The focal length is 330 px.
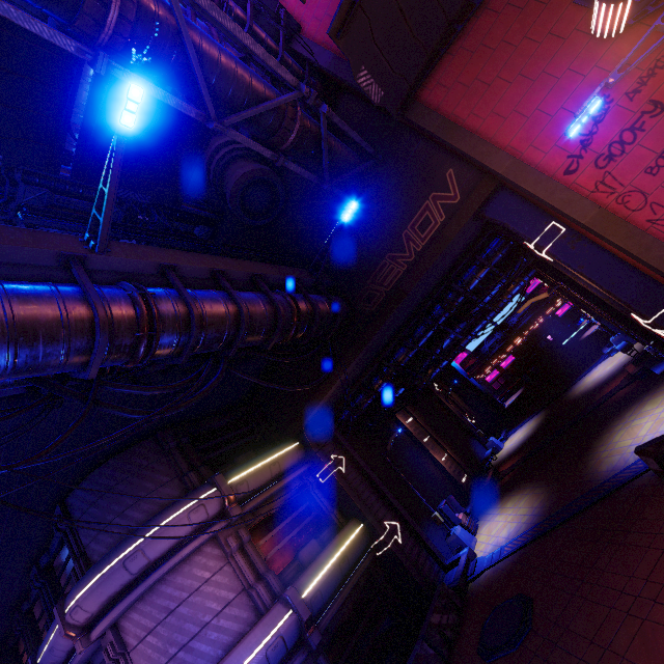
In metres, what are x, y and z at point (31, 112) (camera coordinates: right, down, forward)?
(-8.78, -6.41, 9.70)

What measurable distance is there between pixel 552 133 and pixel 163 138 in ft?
42.2

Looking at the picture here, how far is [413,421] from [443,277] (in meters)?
13.3

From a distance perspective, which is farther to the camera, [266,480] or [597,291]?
[266,480]

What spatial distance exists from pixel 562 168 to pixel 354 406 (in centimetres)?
1429

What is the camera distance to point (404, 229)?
508 inches

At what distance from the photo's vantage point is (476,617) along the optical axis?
1112cm

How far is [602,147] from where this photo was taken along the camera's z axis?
8.12 meters

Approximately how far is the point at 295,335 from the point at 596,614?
10.5 metres

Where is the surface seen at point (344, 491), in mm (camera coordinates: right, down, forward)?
(604, 7416, 15461)

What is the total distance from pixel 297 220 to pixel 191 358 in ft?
29.8

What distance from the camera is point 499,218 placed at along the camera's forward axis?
1129cm

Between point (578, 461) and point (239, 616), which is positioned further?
point (578, 461)

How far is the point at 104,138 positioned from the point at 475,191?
12.8 metres

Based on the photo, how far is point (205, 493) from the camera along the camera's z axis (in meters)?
12.2

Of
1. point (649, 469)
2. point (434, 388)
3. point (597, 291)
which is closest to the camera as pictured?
point (649, 469)

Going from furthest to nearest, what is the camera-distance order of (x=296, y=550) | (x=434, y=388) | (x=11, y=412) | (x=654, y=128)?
(x=434, y=388) > (x=296, y=550) > (x=654, y=128) > (x=11, y=412)

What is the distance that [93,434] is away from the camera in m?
11.5

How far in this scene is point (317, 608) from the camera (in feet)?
37.6

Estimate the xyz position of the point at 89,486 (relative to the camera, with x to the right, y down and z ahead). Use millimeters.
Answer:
(-9070, 5768, 12430)

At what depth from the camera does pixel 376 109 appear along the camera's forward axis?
1355 centimetres

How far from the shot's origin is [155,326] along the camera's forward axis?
23.4 feet

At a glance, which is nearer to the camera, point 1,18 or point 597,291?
point 1,18
